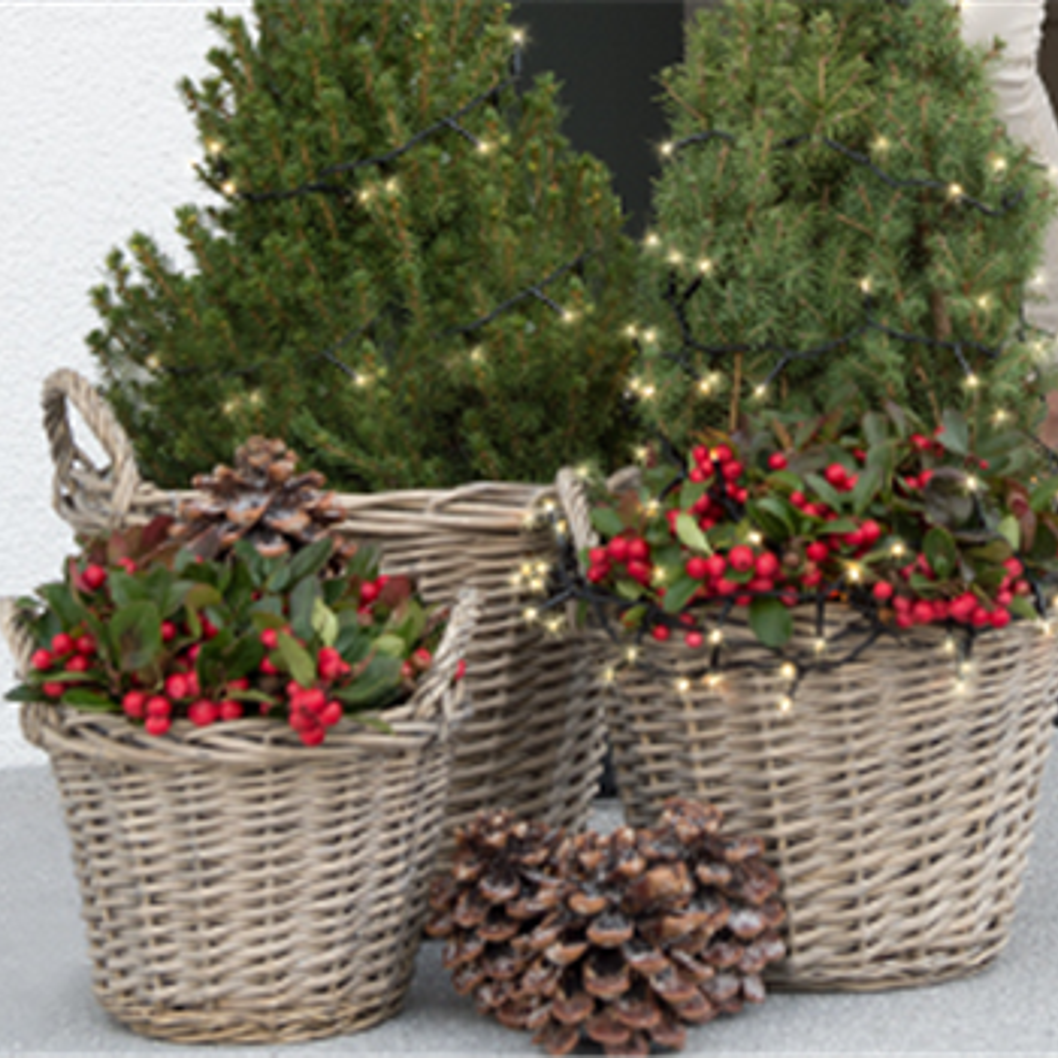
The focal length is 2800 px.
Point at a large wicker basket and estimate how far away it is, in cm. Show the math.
Pixel: (442, 560)
Edge pixels: (49, 379), (600, 723)
Apparent span = √((600 - 49)² + (723 - 379)²) = 650 px
Physical span ≈ 42.9 cm
Distance = focal length × physical span / apparent span = 2800 × 42.9 / 650 = 184.8 cm
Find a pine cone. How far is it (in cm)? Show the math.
Pixel: (261, 506)
Edge pixels: (179, 509), (337, 503)
Apparent span = √((337 - 179)² + (509 - 503)²) = 158 px
Physical span ≈ 9.9 cm
Distance = focal length × physical span / apparent span = 2800 × 9.9 / 158 = 175.4 cm
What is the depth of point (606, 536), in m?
1.752
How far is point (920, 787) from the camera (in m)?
1.720
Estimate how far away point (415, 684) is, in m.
1.705
